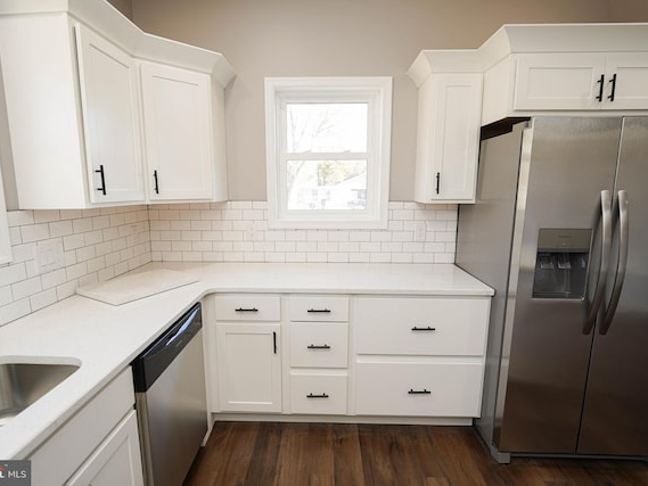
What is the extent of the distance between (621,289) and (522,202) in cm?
63

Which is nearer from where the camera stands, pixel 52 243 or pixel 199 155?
pixel 52 243

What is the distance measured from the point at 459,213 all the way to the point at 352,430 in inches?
64.5

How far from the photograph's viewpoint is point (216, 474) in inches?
67.1

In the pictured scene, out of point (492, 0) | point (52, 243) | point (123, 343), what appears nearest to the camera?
point (123, 343)

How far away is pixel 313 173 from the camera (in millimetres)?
2465

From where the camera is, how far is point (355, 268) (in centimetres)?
233

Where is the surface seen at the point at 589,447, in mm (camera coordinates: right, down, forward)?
(1424, 1102, 1778)

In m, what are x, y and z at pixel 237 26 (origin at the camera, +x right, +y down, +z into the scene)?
(-0.60, -1.49, 2.21)

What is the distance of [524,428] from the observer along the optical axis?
1764 mm

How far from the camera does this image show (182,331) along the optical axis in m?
1.48

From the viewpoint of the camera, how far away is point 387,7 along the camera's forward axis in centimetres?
219

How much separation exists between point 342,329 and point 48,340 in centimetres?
137

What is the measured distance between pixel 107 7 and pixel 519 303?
2.35 metres

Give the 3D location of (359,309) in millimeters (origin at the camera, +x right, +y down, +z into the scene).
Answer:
(205, 387, 1909)

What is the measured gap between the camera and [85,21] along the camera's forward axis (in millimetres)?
1342

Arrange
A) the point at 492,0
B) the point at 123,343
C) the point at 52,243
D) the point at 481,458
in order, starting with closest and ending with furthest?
the point at 123,343
the point at 52,243
the point at 481,458
the point at 492,0

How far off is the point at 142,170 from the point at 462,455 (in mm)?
2421

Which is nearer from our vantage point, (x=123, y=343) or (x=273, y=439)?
(x=123, y=343)

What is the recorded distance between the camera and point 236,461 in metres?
1.78

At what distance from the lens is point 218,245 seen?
2.45 meters

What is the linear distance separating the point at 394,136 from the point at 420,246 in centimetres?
83

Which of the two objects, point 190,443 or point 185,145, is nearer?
point 190,443
